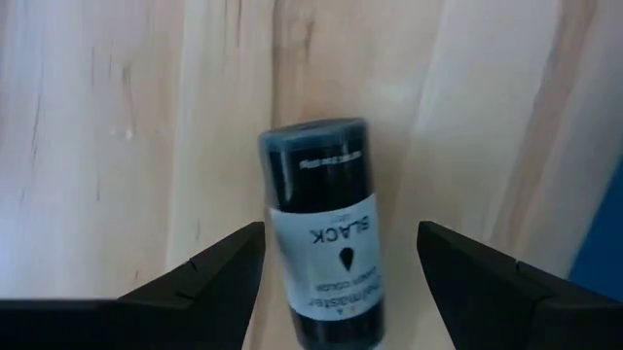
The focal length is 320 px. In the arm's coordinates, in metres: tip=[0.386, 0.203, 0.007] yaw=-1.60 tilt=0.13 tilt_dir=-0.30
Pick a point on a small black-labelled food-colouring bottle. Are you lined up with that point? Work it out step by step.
Small black-labelled food-colouring bottle: pixel (327, 254)
Spot straight below the gripper: (343, 232)
Offset right in the picture ≈ -0.006 m
Offset up in the picture ≈ -0.001 m
Picture right, in the arm's axes = (cos(yaw), sin(yaw)) = (cos(-1.60), sin(-1.60)) = (-0.029, -1.000)
Picture up, in the arm's axes = (-sin(yaw), cos(yaw)) = (1.000, -0.029)
Move = offset right × picture right + offset up × picture up = -0.006 × (-0.029, -1.000) + (-0.001) × (1.000, -0.029) = (-0.001, 0.006) m
New position = tip + move = (0.386, 0.203) + (-0.001, 0.006) = (0.385, 0.209) m
Length of the move = √((-0.001)² + 0.006²) = 0.006 m
Lined up (within 0.02 m)? 0.006 < 0.02, so yes
